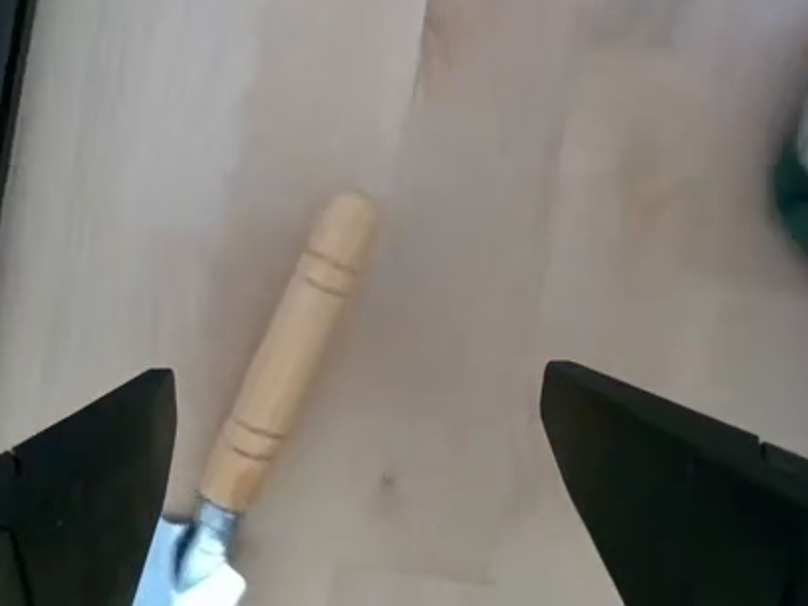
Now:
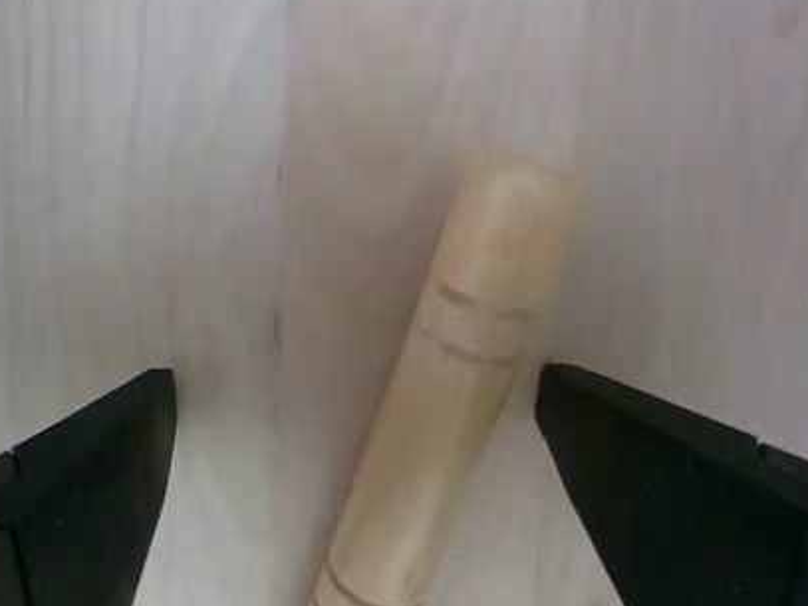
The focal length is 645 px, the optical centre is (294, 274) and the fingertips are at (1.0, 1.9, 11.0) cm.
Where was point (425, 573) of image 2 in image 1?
[290, 411]
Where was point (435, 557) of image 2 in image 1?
[299, 403]
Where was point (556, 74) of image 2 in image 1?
[386, 154]
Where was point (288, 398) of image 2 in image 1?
[217, 328]
